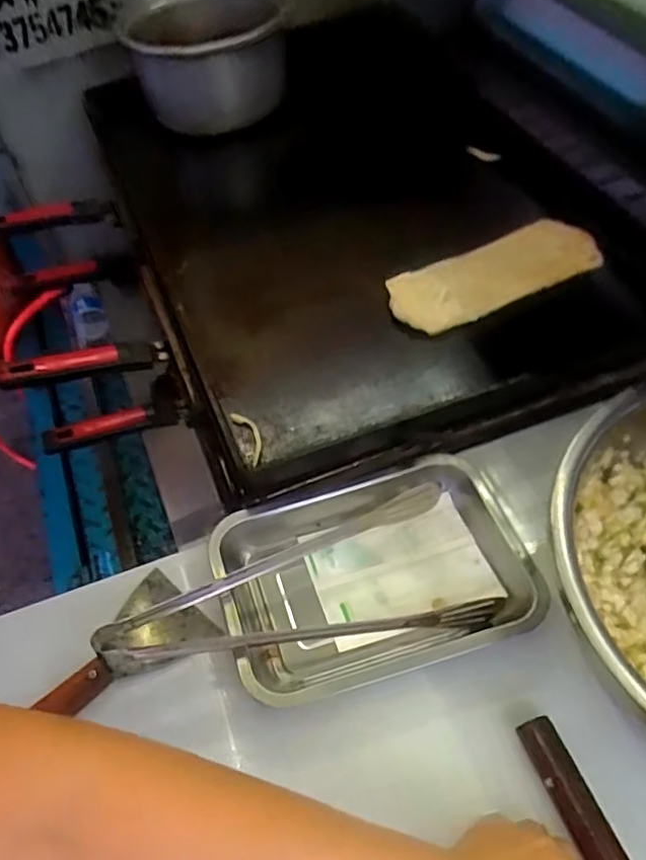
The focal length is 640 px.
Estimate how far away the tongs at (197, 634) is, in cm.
53.7
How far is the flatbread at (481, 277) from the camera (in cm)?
69.0
